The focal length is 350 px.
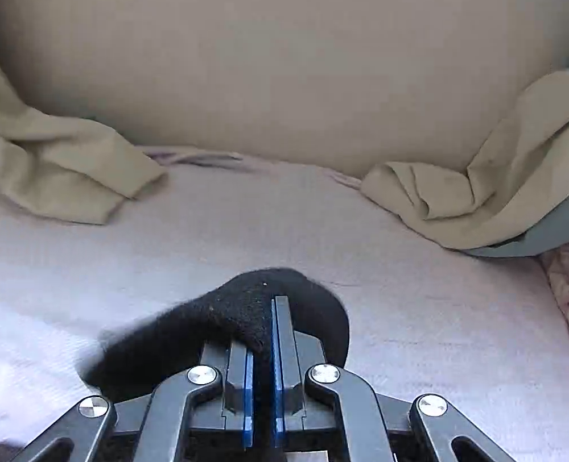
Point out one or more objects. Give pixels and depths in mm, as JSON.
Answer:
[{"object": "headboard", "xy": [273, 45], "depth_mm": 515}, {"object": "black fuzzy fabric", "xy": [238, 313], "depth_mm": 104}]

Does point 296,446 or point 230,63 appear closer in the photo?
point 296,446

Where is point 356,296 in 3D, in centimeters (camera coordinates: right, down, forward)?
(9.2, 8.4, 43.5)

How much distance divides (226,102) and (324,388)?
0.590 meters

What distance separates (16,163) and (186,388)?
652 mm

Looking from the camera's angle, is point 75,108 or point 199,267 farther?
point 75,108

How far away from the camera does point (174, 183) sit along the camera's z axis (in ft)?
1.928

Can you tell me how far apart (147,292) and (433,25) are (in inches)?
22.95

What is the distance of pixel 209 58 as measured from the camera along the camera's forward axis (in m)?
0.536

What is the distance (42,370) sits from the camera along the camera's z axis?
301 mm

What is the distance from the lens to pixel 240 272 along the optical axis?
1.488 feet

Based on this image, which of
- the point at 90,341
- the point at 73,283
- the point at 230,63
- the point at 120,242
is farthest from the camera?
the point at 230,63

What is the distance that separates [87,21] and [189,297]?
534mm

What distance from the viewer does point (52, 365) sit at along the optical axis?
1.012 ft

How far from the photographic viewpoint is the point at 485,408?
12.12 inches

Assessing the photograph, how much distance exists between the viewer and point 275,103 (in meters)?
0.584

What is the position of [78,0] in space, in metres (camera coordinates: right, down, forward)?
(-0.372, -0.424, 0.456)

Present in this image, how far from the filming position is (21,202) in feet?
1.568
